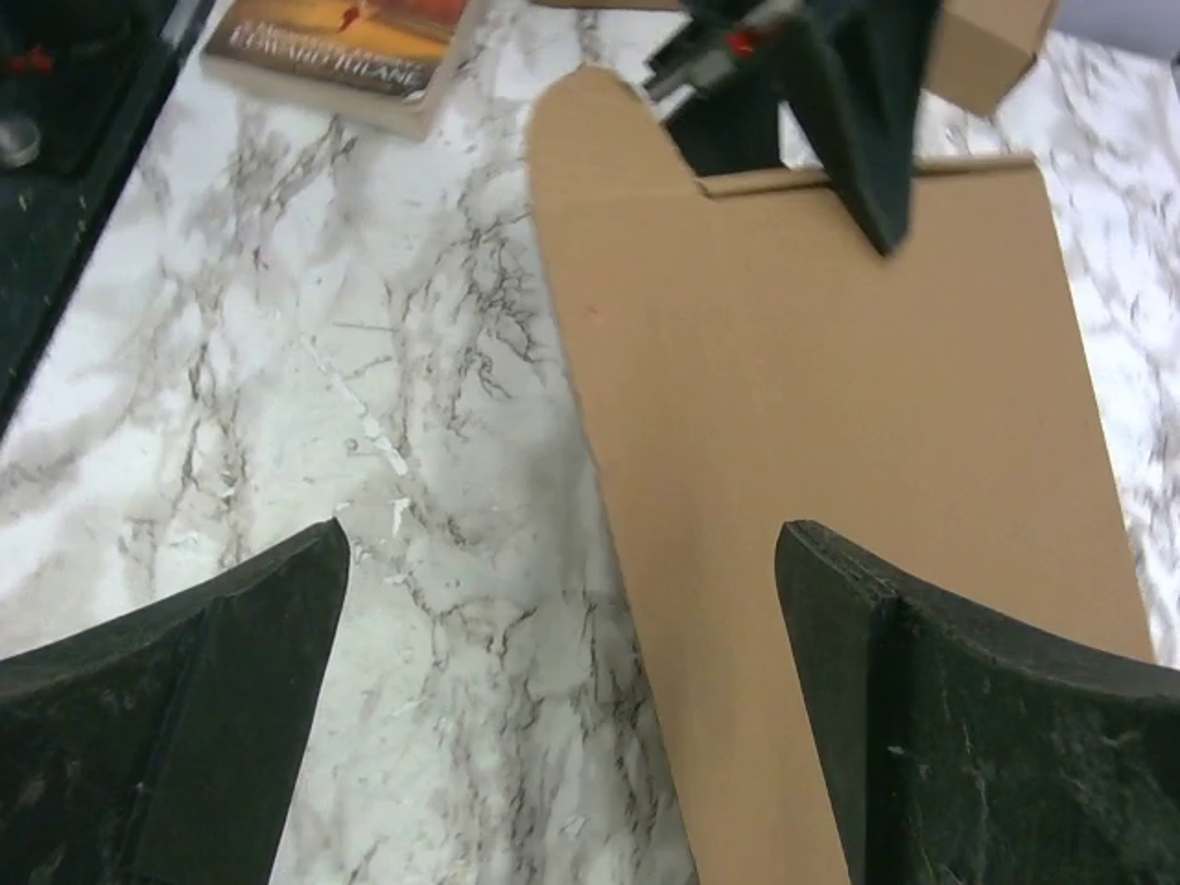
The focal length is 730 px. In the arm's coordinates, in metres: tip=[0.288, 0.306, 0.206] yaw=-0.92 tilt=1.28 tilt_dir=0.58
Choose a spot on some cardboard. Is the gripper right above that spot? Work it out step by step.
Cardboard: pixel (771, 377)
Where the gripper would land: (475, 650)
Offset right in the image ≈ 0.074 m
Offset up in the image ≈ 0.064 m
Image right, in the arm's axes = (cos(yaw), sin(yaw)) = (cos(-0.92), sin(-0.92)) = (0.606, -0.796)
Image up, in the arm's axes = (-sin(yaw), cos(yaw)) = (0.796, 0.606)
Move = offset right · image right + offset up · image up = 0.074 · (0.606, -0.796) + 0.064 · (0.796, 0.606) = (0.096, -0.020) m
Goal = tip + move = (0.288, 0.306) + (0.096, -0.020) = (0.384, 0.286) m
Distance to move = √(0.096² + (-0.020)²) = 0.098 m
Lined up (within 0.02 m)? 0.098 ≥ 0.02, so no
